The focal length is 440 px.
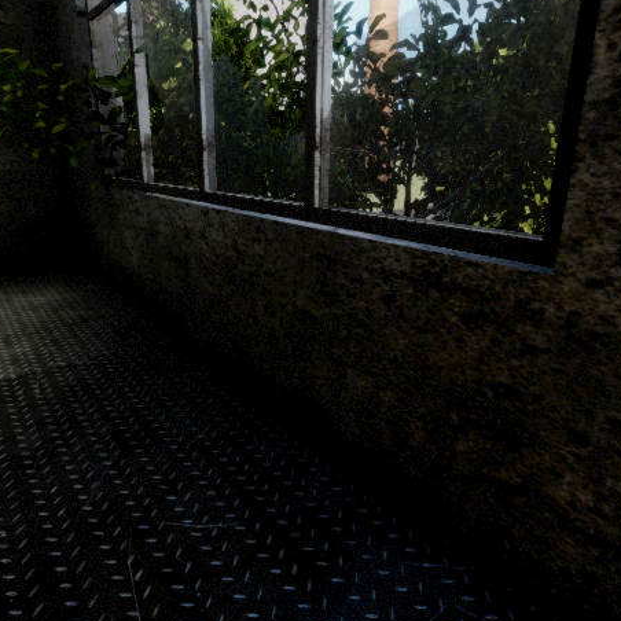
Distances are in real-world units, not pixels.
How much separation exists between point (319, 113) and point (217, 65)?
48.5 ft

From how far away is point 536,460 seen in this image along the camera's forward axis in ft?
3.91

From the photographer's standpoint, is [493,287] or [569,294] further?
[493,287]

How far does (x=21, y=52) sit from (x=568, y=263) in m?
4.90

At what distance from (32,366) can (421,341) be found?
2241 mm

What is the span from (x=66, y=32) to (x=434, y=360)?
4.19 m

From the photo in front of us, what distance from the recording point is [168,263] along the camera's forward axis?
279 centimetres

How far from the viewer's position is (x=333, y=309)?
1.66 m

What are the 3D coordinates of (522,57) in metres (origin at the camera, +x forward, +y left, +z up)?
(4.09, -2.00, 2.41)

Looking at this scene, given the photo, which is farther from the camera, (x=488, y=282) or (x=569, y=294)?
(x=488, y=282)

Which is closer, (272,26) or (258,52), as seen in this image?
(272,26)

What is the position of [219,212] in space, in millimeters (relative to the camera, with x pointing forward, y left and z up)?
(2159, 463, 502)

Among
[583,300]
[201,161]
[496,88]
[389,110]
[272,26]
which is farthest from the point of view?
[389,110]

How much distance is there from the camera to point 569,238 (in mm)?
1005

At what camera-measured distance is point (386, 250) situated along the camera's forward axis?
1.40 metres

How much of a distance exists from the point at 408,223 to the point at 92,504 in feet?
4.75

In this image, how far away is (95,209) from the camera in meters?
3.85

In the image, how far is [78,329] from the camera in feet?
9.85

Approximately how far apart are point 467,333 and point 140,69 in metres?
2.77

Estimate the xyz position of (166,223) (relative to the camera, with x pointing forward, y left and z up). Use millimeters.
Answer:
(2681, 906, 557)

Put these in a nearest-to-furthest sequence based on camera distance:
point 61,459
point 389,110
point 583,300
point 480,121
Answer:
point 583,300
point 61,459
point 480,121
point 389,110

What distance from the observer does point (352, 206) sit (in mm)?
4306

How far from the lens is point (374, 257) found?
145 cm
